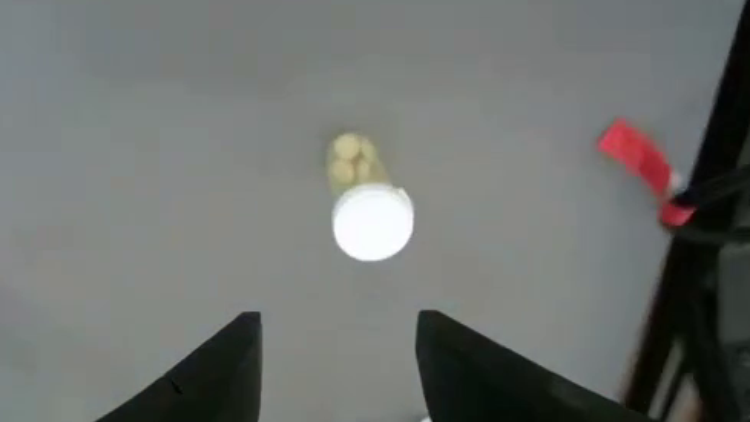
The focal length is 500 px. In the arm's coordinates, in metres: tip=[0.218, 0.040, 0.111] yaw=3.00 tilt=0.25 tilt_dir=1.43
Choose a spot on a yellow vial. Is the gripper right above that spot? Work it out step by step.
Yellow vial: pixel (368, 211)
Going straight down, the gripper lands at: (337, 201)
Offset right in the picture ≈ 0.009 m
Offset up in the picture ≈ -0.002 m
Picture right, in the arm's axes = (cos(yaw), sin(yaw)) = (cos(3.00), sin(3.00)) = (-0.990, 0.141)
Picture up, in the arm's axes = (-sin(yaw), cos(yaw)) = (-0.141, -0.990)
Move = offset right × picture right + offset up × picture up = 0.009 × (-0.990, 0.141) + (-0.002) × (-0.141, -0.990) = (-0.009, 0.003) m
Goal = tip + move = (0.218, 0.040) + (-0.009, 0.003) = (0.209, 0.043) m
Length of the move = √((-0.009)² + 0.003²) = 0.009 m
Lined up (within 0.02 m)? 0.009 < 0.02, so yes
